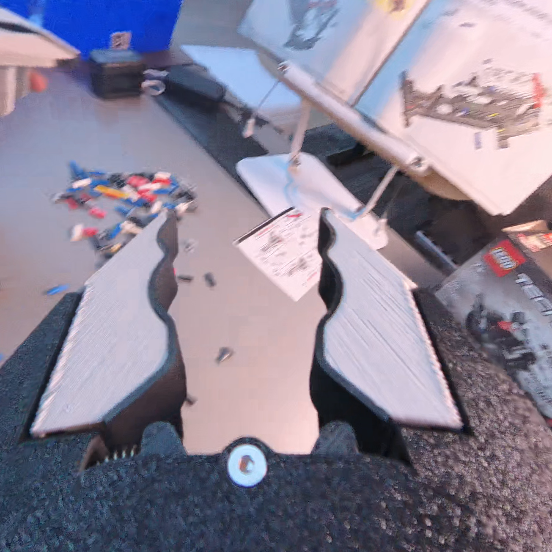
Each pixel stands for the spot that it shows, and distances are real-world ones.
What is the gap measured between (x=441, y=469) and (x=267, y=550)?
0.102 ft

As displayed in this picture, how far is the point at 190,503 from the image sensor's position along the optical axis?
5.0cm

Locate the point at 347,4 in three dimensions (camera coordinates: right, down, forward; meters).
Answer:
(0.075, -0.291, 0.344)

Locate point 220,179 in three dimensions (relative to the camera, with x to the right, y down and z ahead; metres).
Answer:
(-0.084, -0.145, 0.483)

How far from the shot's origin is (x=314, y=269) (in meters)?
0.439

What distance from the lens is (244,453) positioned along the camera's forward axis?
0.056m

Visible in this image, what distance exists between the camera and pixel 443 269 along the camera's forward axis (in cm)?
122.3

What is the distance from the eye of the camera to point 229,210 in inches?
17.72

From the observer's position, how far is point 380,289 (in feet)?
0.311

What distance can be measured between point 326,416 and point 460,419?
2.6cm

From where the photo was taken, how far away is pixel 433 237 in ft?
6.174

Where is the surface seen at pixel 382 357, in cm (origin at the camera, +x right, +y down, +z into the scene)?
(2.2, 1.7, 7.7)

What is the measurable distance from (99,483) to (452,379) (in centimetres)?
6.6

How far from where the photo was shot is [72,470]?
0.055 m

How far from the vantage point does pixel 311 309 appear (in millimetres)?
403

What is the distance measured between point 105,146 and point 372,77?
350 mm
